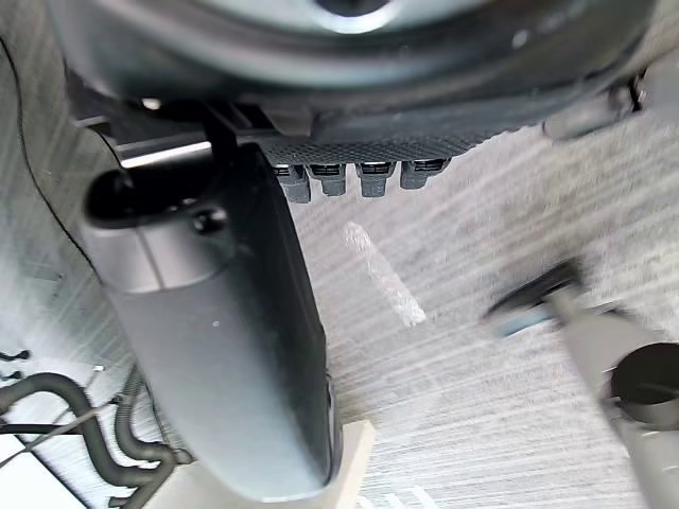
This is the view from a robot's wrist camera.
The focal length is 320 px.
### Report the depth difference of the spot at pixel (331, 456) with respect to the spot at pixel (227, 398).
(A) 130 millimeters
(B) 32 millimeters
(C) 64 millimeters
(B) 32 millimeters

### I want the one farther from the camera, the spot at pixel (386, 450) or the spot at pixel (568, 407).
(A) the spot at pixel (568, 407)
(B) the spot at pixel (386, 450)
(B) the spot at pixel (386, 450)

### How far off is the spot at pixel (264, 180) from the spot at pixel (256, 228)? (Unit: millimeters)
12 millimeters

### What's the distance to the spot at pixel (256, 228) from the camera position?
(A) 61 millimeters
(B) 30 millimeters
(C) 15 millimeters
(D) 124 millimeters
(A) 61 millimeters

